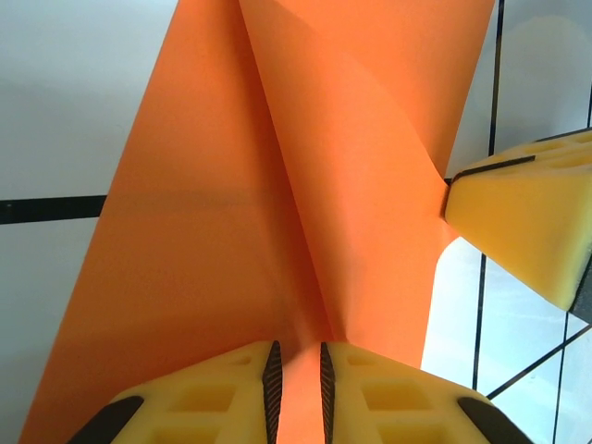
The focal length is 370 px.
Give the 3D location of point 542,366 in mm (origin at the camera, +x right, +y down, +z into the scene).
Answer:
(138, 79, 202)

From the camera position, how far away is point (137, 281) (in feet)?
0.242

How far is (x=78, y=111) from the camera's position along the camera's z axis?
6.4 centimetres

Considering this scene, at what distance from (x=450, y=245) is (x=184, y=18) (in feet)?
0.369

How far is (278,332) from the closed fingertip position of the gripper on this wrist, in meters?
0.008

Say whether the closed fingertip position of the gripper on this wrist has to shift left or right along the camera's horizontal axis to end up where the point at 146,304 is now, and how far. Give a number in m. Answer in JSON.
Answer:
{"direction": "left", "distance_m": 0.032}

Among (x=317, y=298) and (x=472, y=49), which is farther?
(x=472, y=49)

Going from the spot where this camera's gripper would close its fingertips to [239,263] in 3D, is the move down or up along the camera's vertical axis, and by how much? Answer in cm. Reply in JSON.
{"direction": "up", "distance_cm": 2.5}

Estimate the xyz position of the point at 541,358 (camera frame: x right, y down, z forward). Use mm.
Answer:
(136, 74, 200)

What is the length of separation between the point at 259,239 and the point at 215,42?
0.145 feet

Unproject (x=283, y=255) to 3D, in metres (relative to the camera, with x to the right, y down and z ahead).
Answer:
(-0.003, 0.008, 0.093)

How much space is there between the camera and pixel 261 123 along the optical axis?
0.279 feet

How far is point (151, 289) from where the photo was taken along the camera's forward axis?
2.97 inches

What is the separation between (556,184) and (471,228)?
0.025 meters

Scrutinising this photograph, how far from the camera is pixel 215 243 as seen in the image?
82 millimetres

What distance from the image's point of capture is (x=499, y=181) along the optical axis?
0.314 feet

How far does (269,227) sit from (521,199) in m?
0.064

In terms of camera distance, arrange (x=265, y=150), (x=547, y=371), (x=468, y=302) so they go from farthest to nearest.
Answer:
(x=547, y=371)
(x=468, y=302)
(x=265, y=150)

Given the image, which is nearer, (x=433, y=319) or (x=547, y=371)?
(x=433, y=319)

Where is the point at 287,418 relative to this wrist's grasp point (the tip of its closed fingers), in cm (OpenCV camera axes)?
(-0.3, 1.9, 0.7)

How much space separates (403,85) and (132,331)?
9.9 centimetres

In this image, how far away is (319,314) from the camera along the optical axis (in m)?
0.103

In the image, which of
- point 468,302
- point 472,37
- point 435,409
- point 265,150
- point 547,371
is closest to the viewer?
point 435,409

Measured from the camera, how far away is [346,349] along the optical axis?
0.084m

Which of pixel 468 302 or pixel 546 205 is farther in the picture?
pixel 468 302

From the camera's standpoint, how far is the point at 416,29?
0.364 ft

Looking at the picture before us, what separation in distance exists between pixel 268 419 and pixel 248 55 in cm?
7.9
